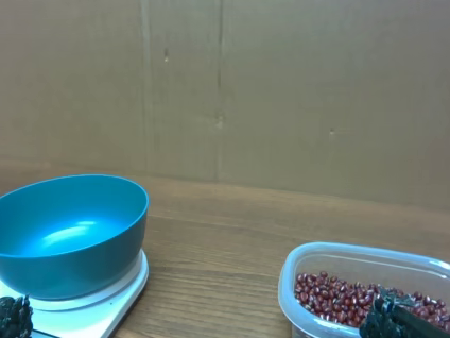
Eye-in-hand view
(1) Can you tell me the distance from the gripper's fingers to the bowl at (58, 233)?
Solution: 35.5 cm
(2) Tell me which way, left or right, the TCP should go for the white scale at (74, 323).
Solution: left
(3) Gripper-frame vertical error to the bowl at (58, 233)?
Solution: down 14.5 cm
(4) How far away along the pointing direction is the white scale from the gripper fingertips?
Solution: 16.1 cm
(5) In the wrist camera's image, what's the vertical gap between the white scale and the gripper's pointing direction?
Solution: down 17.0 cm
